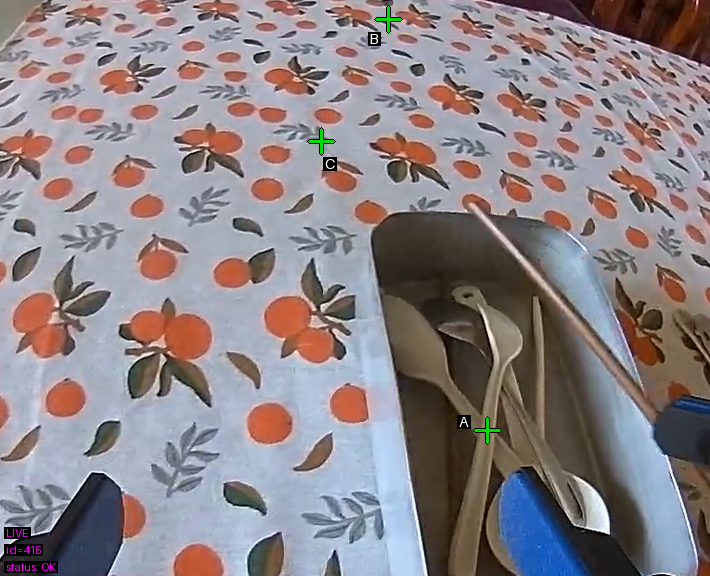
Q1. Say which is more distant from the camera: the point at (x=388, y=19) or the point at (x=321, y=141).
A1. the point at (x=388, y=19)

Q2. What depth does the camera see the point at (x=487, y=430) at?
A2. around 24.9 centimeters

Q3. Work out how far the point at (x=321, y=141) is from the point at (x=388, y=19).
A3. around 25.5 centimeters

